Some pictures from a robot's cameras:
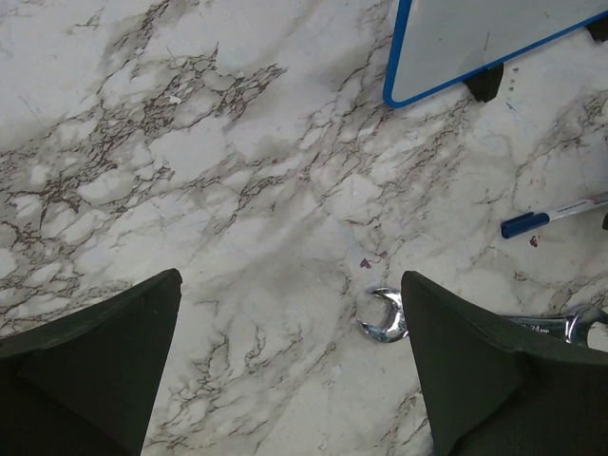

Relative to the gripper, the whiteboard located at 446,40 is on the right.
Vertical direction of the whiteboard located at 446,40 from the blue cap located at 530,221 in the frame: up
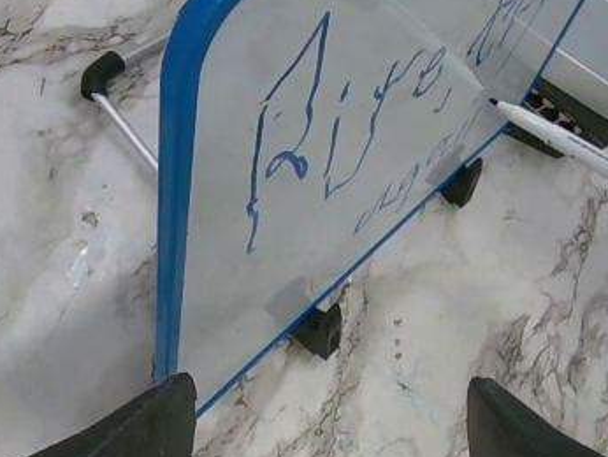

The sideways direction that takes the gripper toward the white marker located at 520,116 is right.
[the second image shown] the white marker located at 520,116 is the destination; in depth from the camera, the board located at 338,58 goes farther
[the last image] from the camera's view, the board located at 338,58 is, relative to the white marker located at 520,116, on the left.
